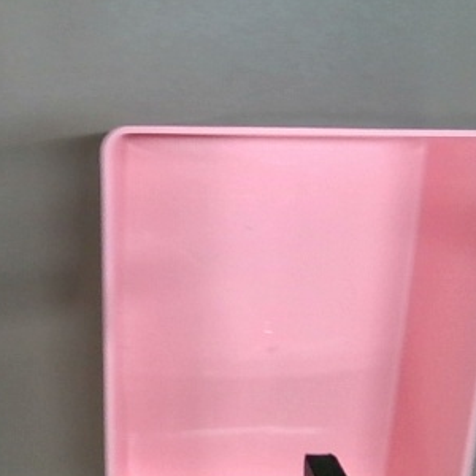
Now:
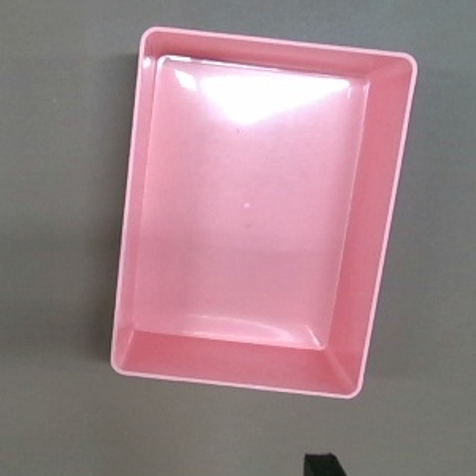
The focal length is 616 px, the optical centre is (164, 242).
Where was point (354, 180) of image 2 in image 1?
[410, 274]
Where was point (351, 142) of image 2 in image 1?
[404, 225]
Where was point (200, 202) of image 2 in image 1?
[204, 325]
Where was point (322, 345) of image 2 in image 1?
out of view
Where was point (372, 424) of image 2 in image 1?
out of view
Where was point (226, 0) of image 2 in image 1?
[217, 48]
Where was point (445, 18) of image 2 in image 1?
out of view
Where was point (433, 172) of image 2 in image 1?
out of view
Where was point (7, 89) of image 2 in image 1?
out of view
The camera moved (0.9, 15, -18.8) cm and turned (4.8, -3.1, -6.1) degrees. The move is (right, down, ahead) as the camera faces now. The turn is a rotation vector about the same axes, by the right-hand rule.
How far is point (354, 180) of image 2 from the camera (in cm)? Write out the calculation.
Match in image 1: (410, 274)
Lens distortion: small
Without the rotation = (410, 274) rotated by (-4.8, 3.1, 6.1) degrees = (444, 356)
Disparity in y = 356 - 180 = 176 px
Pixels from centre = 356 - 242 = 114 px
Depth = (focal length * move down - pixels from centre * move ahead) / disparity = (616 * 15 - 114 * (-18.8)) / 176 = (9240 - (-2143.2)) / 176 = 11383.2 / 176 = 64.7 cm
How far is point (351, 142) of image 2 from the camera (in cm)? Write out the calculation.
Match in image 1: (404, 225)
Lens distortion: small
Without the rotation = (404, 225) rotated by (-4.8, 3.1, 6.1) degrees = (442, 305)
Disparity in y = 305 - 142 = 163 px
Pixels from centre = 305 - 242 = 63 px
Depth = (focal length * move down - pixels from centre * move ahead) / disparity = (616 * 15 - 63 * (-18.8)) / 163 = (9240 - (-1184.4)) / 163 = 10424.4 / 163 = 64.0 cm
